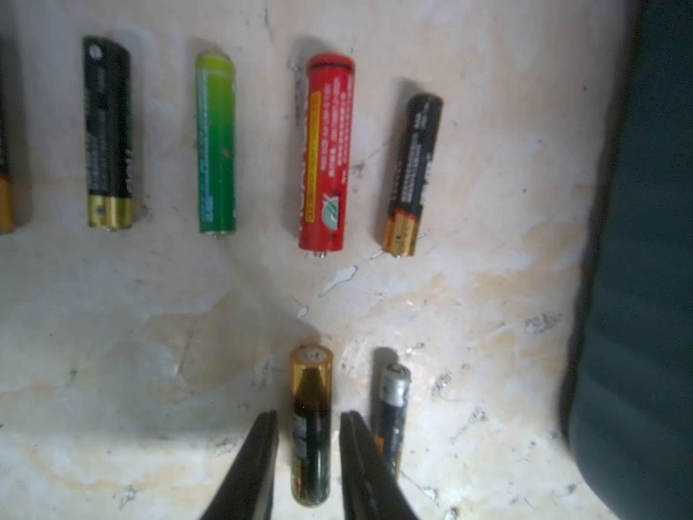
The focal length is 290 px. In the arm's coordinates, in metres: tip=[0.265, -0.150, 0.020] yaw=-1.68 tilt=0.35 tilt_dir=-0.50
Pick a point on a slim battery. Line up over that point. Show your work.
Slim battery: at (310, 356)
Where the gripper would land: (316, 425)
Error right in the image ≈ -0.001 m
Error up in the image ≈ 0.022 m
Image right, in the arm's axes = (cos(yaw), sin(yaw)) = (cos(-1.68), sin(-1.68)) = (-0.109, -0.994)
Image up, in the arm's axes = (-sin(yaw), cos(yaw)) = (0.994, -0.109)
Move = error right * image right + error up * image up = -0.001 * (-0.109, -0.994) + 0.022 * (0.994, -0.109) = (0.022, -0.001) m
New position = tip + move = (0.265, -0.150) + (0.022, -0.001) = (0.287, -0.151) m
Distance to move = sqrt(0.022^2 + (-0.001)^2) = 0.022 m
Already lined up (within 0.02 m)? 0.022 >= 0.02, so no
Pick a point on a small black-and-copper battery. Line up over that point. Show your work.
Small black-and-copper battery: at (426, 103)
Where the gripper would land: (316, 425)
Error right in the image ≈ 0.030 m
Error up in the image ≈ 0.092 m
Image right, in the arm's axes = (cos(yaw), sin(yaw)) = (cos(-1.68), sin(-1.68)) = (-0.109, -0.994)
Image up, in the arm's axes = (-sin(yaw), cos(yaw)) = (0.994, -0.109)
Move = error right * image right + error up * image up = 0.030 * (-0.109, -0.994) + 0.092 * (0.994, -0.109) = (0.088, -0.040) m
New position = tip + move = (0.265, -0.150) + (0.088, -0.040) = (0.353, -0.190) m
Distance to move = sqrt(0.088^2 + (-0.040)^2) = 0.097 m
Already lined up (within 0.02 m)? 0.097 >= 0.02, so no
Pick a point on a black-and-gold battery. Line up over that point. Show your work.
Black-and-gold battery: at (108, 120)
Where the gripper would land: (316, 425)
Error right in the image ≈ -0.053 m
Error up in the image ≈ 0.086 m
Image right, in the arm's axes = (cos(yaw), sin(yaw)) = (cos(-1.68), sin(-1.68)) = (-0.109, -0.994)
Image up, in the arm's axes = (-sin(yaw), cos(yaw)) = (0.994, -0.109)
Move = error right * image right + error up * image up = -0.053 * (-0.109, -0.994) + 0.086 * (0.994, -0.109) = (0.091, 0.043) m
New position = tip + move = (0.265, -0.150) + (0.091, 0.043) = (0.356, -0.107) m
Distance to move = sqrt(0.091^2 + 0.043^2) = 0.101 m
Already lined up (within 0.02 m)? 0.101 >= 0.02, so no
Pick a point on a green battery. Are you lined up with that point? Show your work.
Green battery: at (215, 67)
Where the gripper would land: (316, 425)
Error right in the image ≈ -0.026 m
Error up in the image ≈ 0.098 m
Image right, in the arm's axes = (cos(yaw), sin(yaw)) = (cos(-1.68), sin(-1.68)) = (-0.109, -0.994)
Image up, in the arm's axes = (-sin(yaw), cos(yaw)) = (0.994, -0.109)
Move = error right * image right + error up * image up = -0.026 * (-0.109, -0.994) + 0.098 * (0.994, -0.109) = (0.100, 0.015) m
New position = tip + move = (0.265, -0.150) + (0.100, 0.015) = (0.365, -0.135) m
Distance to move = sqrt(0.100^2 + 0.015^2) = 0.101 m
Lined up (within 0.02 m)? 0.101 >= 0.02, so no
